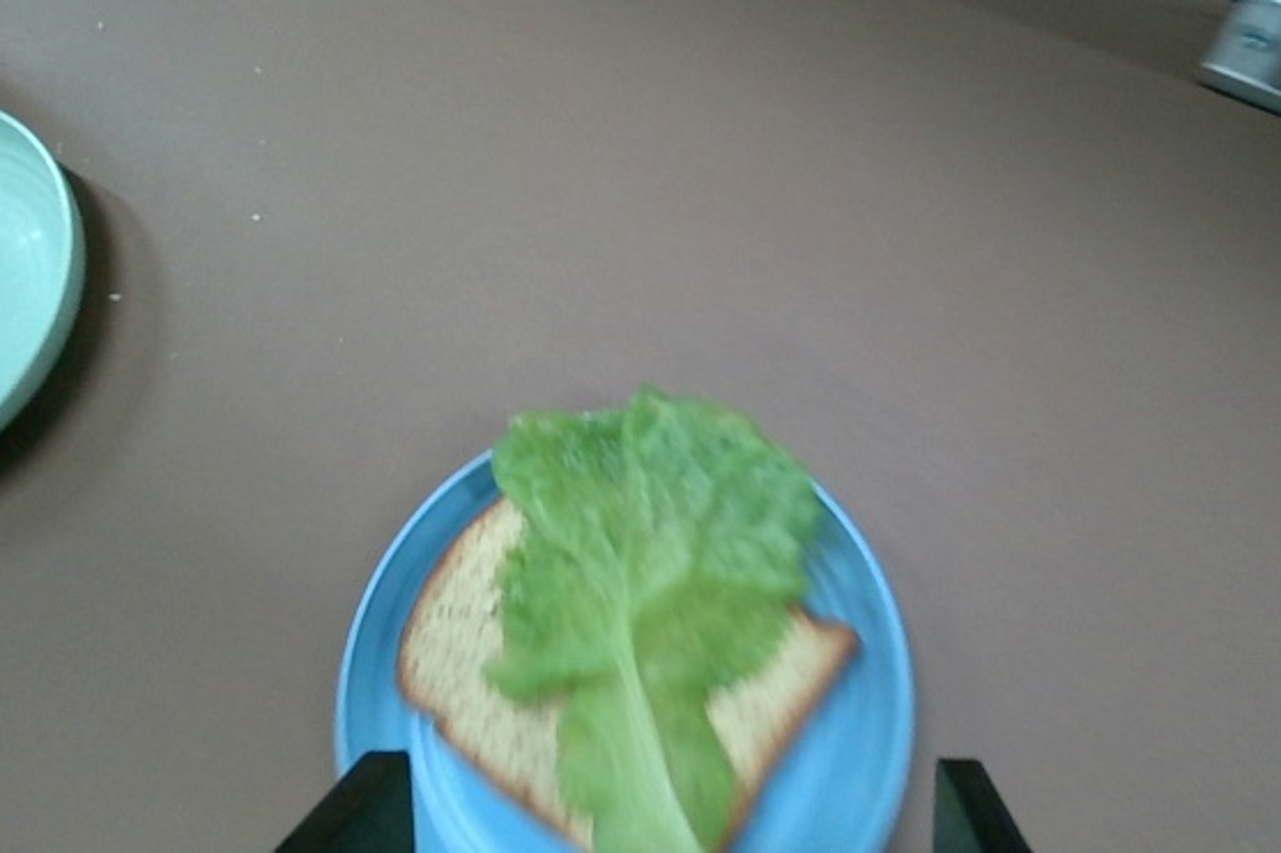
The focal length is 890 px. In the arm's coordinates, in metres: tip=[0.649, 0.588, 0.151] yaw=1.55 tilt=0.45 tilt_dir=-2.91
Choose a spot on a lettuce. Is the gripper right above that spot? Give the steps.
Lettuce: at (649, 566)
Going straight down, the gripper lands at: (752, 764)
Gap right in the picture ≈ -0.029 m
Gap up in the picture ≈ 0.060 m
Picture right, in the arm's axes = (cos(yaw), sin(yaw)) = (cos(1.55), sin(1.55)) = (0.021, 1.000)
Picture up, in the arm's axes = (-sin(yaw), cos(yaw)) = (-1.000, 0.021)
Move = gap right × picture right + gap up × picture up = -0.029 × (0.021, 1.000) + 0.060 × (-1.000, 0.021) = (-0.061, -0.028) m
Goal = tip + move = (0.649, 0.588) + (-0.061, -0.028) = (0.588, 0.560) m
Distance to move = √((-0.061)² + (-0.028)²) = 0.067 m
Lined up (within 0.02 m)? 0.067 ≥ 0.02, so no
